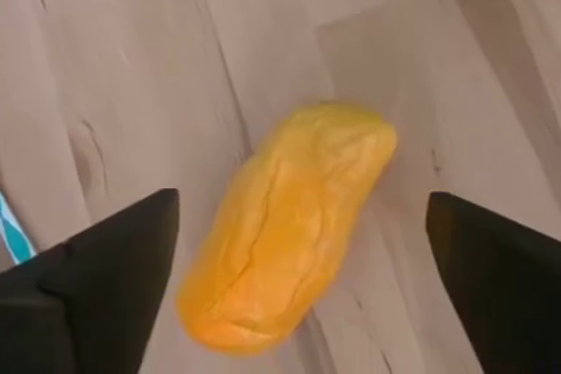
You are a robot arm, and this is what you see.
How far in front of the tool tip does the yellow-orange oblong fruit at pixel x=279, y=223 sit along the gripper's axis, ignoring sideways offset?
Approximately 5.2 centimeters.
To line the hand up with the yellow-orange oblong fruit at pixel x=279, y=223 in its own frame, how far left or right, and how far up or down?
Left 0.7 centimeters, down 3.8 centimeters.
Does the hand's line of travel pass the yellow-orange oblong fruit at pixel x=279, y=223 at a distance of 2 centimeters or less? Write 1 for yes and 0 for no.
0
